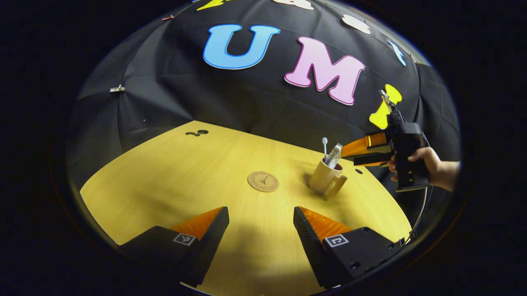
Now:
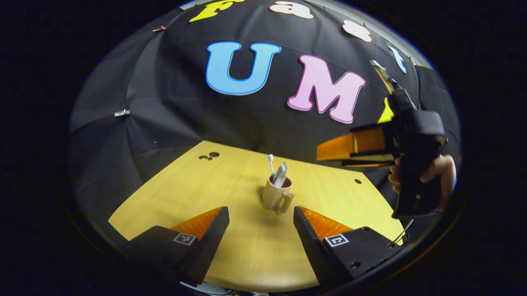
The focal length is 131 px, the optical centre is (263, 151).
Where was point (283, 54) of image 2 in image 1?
[282, 35]
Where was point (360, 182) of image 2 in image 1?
[361, 173]
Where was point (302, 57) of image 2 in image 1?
[301, 38]
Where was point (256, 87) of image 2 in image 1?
[252, 62]
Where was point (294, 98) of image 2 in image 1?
[292, 74]
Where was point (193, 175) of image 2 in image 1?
[175, 149]
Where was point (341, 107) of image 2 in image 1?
[341, 88]
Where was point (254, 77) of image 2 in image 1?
[251, 53]
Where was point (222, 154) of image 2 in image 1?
[211, 132]
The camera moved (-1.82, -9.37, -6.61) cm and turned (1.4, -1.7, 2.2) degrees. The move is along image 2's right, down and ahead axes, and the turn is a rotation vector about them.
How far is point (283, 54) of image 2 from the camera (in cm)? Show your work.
Match in image 1: (282, 35)
Lens distortion: too large to triangulate
Depth ≈ 42.9 cm
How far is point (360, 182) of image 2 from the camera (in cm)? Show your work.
Match in image 1: (361, 173)
Lens distortion: too large to triangulate
Depth ≈ 62.5 cm
